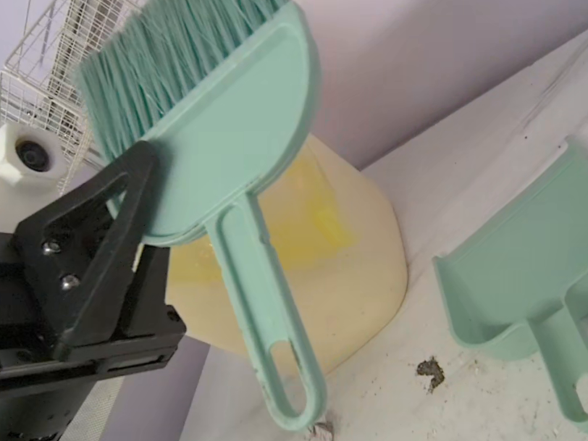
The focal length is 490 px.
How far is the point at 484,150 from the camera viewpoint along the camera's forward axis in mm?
458

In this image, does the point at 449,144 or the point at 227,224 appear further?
the point at 449,144

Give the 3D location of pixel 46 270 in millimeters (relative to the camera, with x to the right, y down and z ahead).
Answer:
(-107, 20, 215)

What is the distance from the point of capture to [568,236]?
1.121ft

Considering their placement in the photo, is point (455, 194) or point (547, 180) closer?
point (547, 180)

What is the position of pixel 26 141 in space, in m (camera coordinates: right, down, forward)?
(-0.150, -0.042, 0.277)

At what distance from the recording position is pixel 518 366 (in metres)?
0.332

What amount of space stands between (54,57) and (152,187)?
0.538 meters

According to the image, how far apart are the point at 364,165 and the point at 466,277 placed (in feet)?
1.040

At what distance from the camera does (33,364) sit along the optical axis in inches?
7.92

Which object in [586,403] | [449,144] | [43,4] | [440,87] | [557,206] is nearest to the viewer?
[586,403]

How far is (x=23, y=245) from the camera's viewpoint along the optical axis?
8.80 inches

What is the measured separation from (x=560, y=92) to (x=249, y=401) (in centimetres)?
48.6

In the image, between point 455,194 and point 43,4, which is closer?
point 455,194

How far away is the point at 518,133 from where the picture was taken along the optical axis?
430 millimetres

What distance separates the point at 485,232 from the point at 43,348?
33.9 centimetres

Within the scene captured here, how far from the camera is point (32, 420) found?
0.225 m

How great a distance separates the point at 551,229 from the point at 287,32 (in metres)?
0.268

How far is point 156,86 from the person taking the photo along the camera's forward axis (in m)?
0.219

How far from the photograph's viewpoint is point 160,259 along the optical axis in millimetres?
226

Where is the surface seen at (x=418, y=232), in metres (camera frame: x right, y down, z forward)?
(0.126, 0.011, 0.492)

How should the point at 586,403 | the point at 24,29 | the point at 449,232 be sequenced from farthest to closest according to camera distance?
the point at 24,29 → the point at 449,232 → the point at 586,403

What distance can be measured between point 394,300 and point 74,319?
0.316 meters
